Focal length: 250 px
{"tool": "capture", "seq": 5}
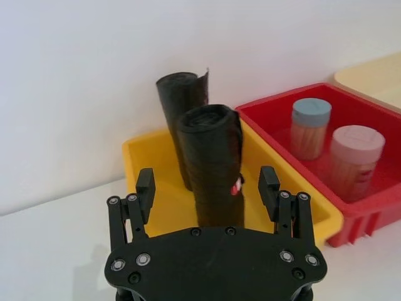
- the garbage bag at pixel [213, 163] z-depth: 19 centimeters
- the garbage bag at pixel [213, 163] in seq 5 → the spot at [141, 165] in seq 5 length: 20 centimeters
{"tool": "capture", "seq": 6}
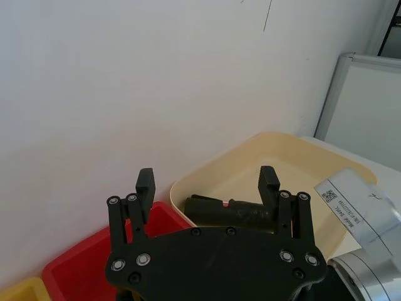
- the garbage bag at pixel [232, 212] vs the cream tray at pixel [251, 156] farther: The cream tray
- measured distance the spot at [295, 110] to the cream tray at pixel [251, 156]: 21 centimeters
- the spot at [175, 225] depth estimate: 35 centimeters
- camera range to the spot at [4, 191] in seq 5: 34 centimeters
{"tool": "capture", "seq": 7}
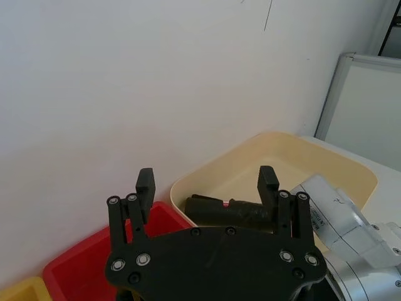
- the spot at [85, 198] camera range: 30 centimeters
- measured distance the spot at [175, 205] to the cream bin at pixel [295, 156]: 31 centimeters
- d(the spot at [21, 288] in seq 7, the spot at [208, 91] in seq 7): 33 centimeters
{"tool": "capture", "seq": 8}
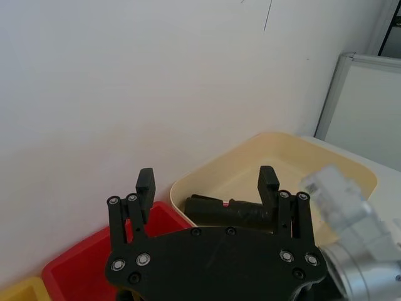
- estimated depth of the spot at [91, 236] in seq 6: 33 centimeters
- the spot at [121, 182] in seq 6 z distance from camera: 33 centimeters
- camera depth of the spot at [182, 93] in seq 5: 26 centimeters
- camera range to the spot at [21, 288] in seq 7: 26 centimeters
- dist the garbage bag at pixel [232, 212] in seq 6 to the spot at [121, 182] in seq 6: 18 centimeters
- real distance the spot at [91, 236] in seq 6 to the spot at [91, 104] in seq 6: 18 centimeters
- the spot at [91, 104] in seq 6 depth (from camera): 26 centimeters
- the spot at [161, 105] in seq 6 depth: 32 centimeters
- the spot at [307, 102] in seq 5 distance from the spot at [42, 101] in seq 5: 35 centimeters
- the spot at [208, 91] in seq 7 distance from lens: 38 centimeters
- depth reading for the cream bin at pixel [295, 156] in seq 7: 56 centimeters
